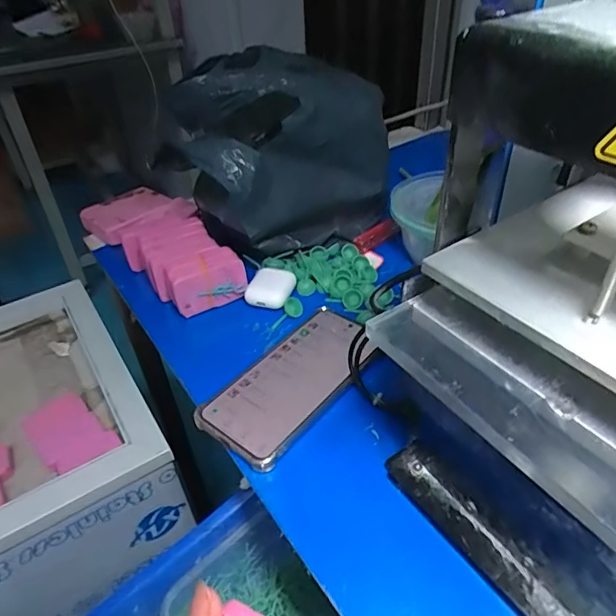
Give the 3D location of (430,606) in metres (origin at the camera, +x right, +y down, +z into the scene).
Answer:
(0.068, 0.167, 0.274)

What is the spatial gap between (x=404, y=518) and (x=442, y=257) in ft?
0.627

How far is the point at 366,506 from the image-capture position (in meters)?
0.327

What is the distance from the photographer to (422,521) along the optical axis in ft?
1.042

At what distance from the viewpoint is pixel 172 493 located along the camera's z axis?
58.4cm

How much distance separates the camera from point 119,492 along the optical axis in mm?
521

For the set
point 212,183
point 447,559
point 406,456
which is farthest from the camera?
point 212,183

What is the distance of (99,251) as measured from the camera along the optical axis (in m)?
0.597

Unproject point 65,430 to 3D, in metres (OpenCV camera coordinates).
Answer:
(-0.307, 0.155, 0.622)

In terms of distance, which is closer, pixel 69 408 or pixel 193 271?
pixel 193 271

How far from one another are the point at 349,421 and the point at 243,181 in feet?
0.755

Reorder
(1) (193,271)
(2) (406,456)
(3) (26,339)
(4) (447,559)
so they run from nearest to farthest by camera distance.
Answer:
(4) (447,559) < (2) (406,456) < (1) (193,271) < (3) (26,339)

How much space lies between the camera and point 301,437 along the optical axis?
362 mm

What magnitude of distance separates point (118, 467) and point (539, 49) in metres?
0.523

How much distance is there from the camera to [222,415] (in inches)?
14.73

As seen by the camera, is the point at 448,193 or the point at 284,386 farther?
the point at 284,386

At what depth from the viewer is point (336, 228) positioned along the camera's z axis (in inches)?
21.40

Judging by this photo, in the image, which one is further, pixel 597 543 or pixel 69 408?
pixel 69 408

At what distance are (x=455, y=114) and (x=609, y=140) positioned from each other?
0.057m

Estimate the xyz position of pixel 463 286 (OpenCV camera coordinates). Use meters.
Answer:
(0.061, -0.008, 0.194)

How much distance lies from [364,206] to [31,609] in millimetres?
580

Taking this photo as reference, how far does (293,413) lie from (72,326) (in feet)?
1.762

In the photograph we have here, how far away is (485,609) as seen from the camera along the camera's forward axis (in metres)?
0.271
